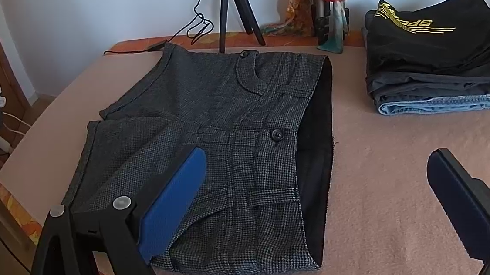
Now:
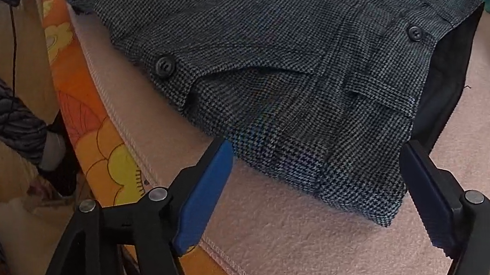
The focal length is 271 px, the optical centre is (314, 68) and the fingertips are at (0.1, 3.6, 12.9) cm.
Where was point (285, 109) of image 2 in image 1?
[222, 240]
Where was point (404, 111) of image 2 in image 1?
[290, 199]
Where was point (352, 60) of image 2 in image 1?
[244, 185]
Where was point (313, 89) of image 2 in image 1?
[232, 217]
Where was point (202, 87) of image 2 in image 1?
[174, 253]
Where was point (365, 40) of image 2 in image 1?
[245, 166]
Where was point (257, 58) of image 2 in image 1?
[191, 217]
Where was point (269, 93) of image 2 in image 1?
[210, 234]
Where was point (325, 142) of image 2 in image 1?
[252, 247]
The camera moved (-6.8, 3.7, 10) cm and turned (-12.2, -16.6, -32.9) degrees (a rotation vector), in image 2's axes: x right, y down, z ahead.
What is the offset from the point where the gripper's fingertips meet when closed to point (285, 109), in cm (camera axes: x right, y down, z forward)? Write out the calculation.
Match in image 1: (222, 240)
Lens distortion: too large to triangulate
Estimated depth ≈ 16.1 cm
Right of the camera = (x - centre x) · depth / focal length = (285 - 314) · 16.1 / 271 = -1.7 cm
Down from the camera = (y - centre y) · depth / focal length = (109 - 68) · 16.1 / 271 = 2.4 cm
Offset = (right, down, depth) - fingertips = (-1.7, 2.4, 16.1) - (0.1, 3.6, 12.9) = (-1.8, -1.2, 3.2) cm
Would closing now pinch that exact spot? no
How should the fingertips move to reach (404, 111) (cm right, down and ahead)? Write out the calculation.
Match in image 1: (290, 199)
Lens distortion: too large to triangulate
Estimated depth ≈ 17.7 cm
Right of the camera ≈ 6.2 cm
Down from the camera ≈ 3.0 cm
Offset = (right, down, depth) - fingertips = (6.2, 3.0, 17.7) - (0.1, 3.6, 12.9) = (6.1, -0.6, 4.8) cm
Would closing now pinch that exact spot? no
